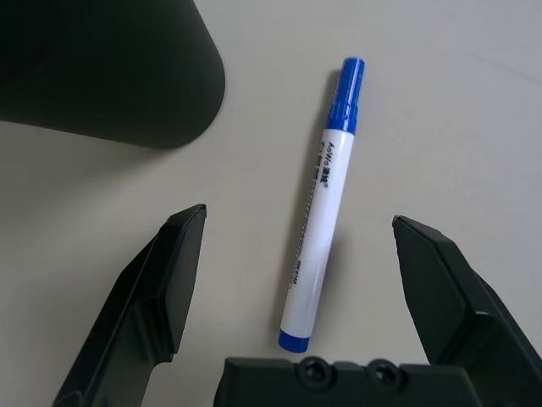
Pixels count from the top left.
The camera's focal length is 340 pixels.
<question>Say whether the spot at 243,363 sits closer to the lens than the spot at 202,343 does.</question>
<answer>Yes.</answer>
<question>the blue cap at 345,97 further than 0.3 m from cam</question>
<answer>No.</answer>
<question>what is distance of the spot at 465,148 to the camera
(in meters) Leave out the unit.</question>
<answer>0.144</answer>
